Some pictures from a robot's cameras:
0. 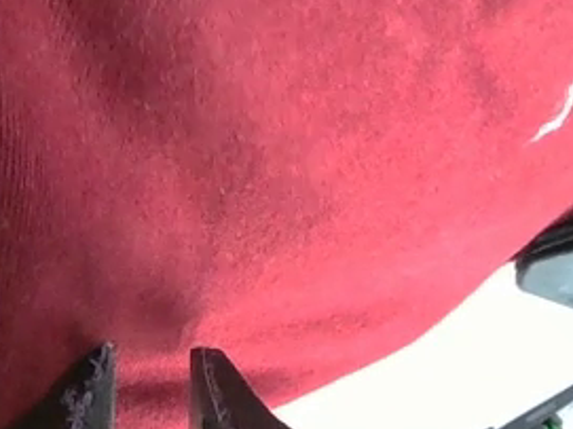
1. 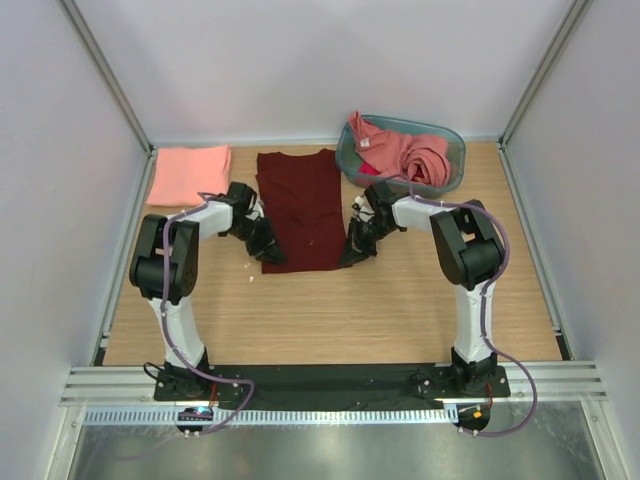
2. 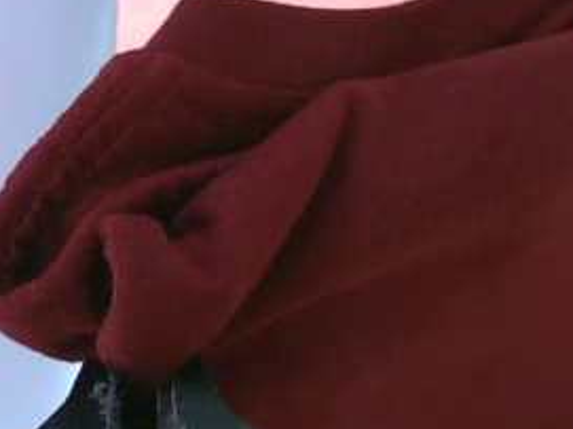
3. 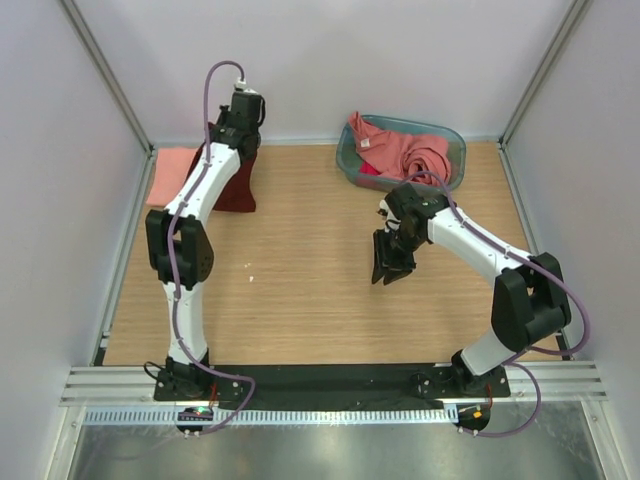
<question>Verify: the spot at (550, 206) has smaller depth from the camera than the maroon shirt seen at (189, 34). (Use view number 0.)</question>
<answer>no</answer>
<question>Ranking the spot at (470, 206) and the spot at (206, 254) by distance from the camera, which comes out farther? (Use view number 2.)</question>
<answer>spot at (470, 206)</answer>
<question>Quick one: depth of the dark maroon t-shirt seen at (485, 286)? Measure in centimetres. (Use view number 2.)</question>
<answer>19.6</answer>
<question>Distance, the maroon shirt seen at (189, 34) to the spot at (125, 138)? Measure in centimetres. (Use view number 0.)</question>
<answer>1.6</answer>
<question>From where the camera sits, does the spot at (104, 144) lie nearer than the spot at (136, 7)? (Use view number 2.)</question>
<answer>yes</answer>
